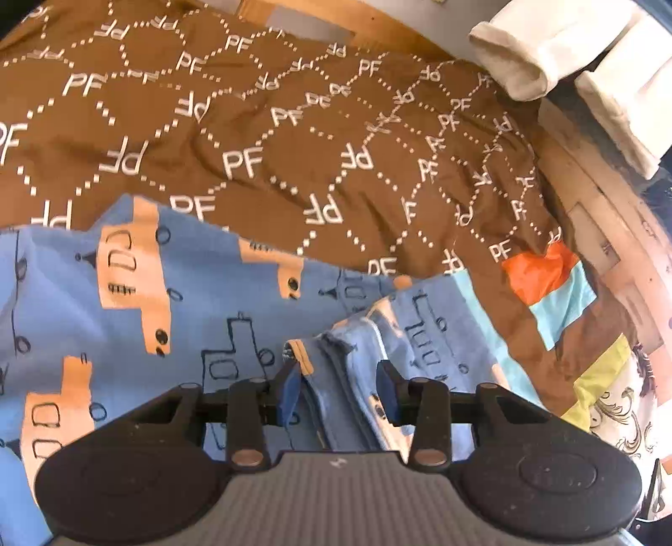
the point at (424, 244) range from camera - 27.5 cm.
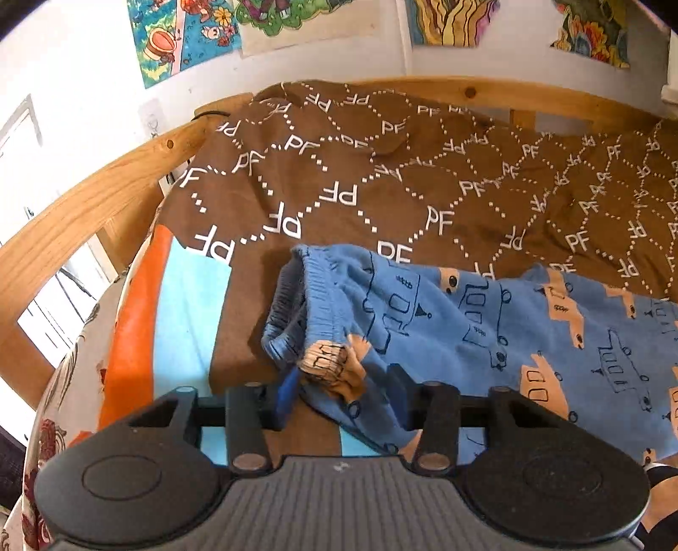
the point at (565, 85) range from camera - 42.9 cm.
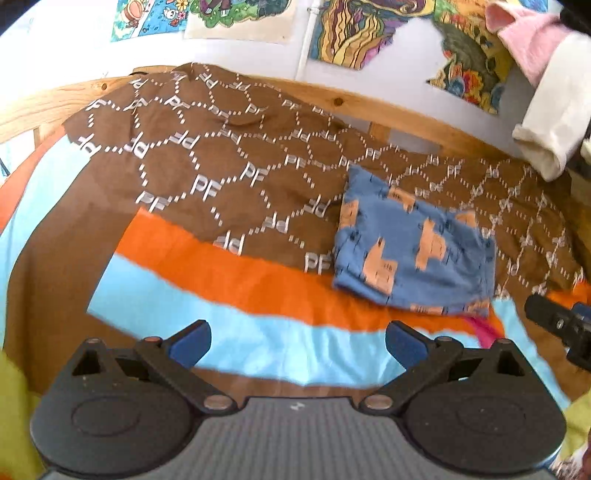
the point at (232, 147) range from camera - 34.0 cm.
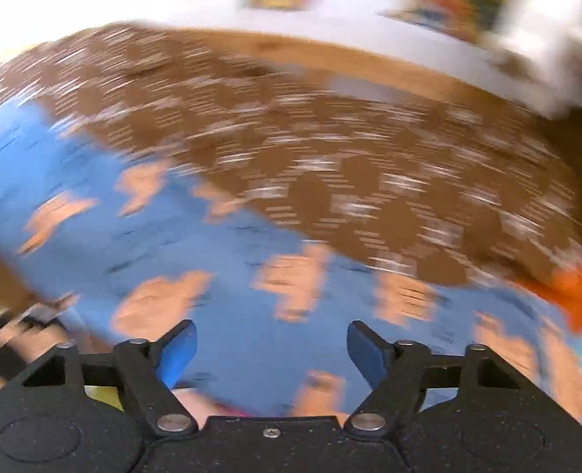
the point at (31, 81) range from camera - 35.0 cm.
